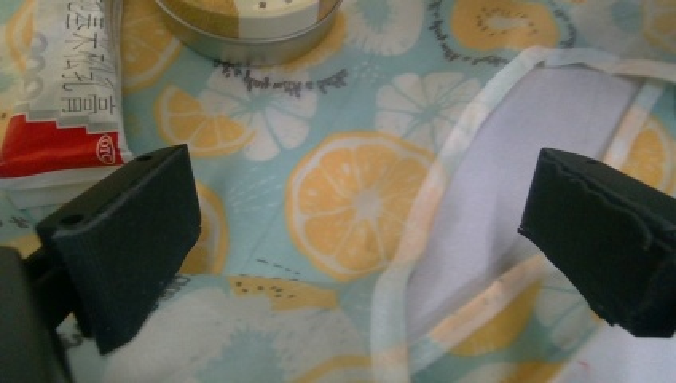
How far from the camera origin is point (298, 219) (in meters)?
0.108

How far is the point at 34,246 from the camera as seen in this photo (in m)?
0.092

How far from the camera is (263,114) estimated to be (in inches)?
4.66

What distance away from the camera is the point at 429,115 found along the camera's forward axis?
0.128 meters

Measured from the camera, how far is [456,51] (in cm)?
14.0

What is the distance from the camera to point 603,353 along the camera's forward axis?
109 millimetres

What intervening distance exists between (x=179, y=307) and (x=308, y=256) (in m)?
0.045

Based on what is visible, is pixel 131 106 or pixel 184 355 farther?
pixel 131 106

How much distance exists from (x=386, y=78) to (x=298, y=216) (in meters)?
0.063

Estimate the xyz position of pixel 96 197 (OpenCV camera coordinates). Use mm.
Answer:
(-43, 1, 62)

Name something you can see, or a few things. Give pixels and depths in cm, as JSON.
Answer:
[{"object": "mouth hem", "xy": [415, 240], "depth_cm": 10.9}]

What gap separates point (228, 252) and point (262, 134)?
4.0 centimetres

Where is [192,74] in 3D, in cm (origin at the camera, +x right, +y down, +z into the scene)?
(-5.1, -4.1, 11.9)

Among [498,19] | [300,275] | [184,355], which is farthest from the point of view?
[498,19]

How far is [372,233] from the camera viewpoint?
0.359ft

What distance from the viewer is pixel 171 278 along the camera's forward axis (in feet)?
0.241

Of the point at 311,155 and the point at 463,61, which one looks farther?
the point at 463,61
